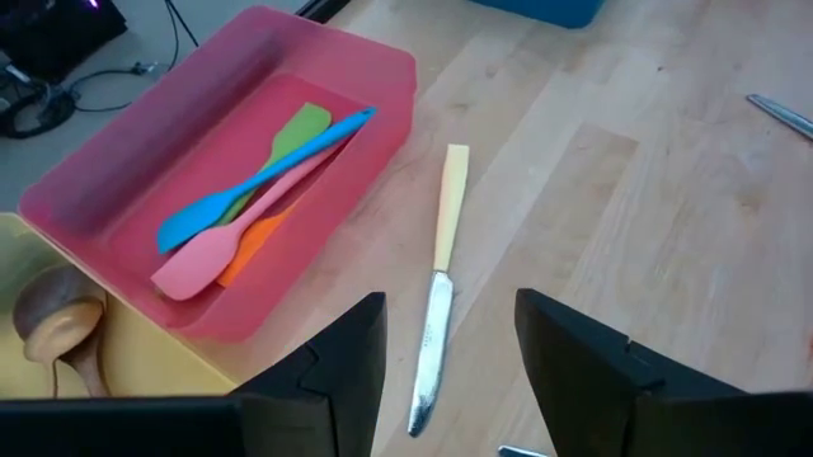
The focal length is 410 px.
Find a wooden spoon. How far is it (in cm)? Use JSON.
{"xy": [60, 300], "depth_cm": 29.9}
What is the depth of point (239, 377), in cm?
27.4
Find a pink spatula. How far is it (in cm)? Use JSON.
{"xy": [191, 271], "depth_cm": 30.4}
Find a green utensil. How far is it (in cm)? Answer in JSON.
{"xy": [309, 122], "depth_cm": 37.6}
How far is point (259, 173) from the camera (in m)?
0.341
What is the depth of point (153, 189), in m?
0.361
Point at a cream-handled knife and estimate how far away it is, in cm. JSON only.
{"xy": [455, 166], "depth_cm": 32.8}
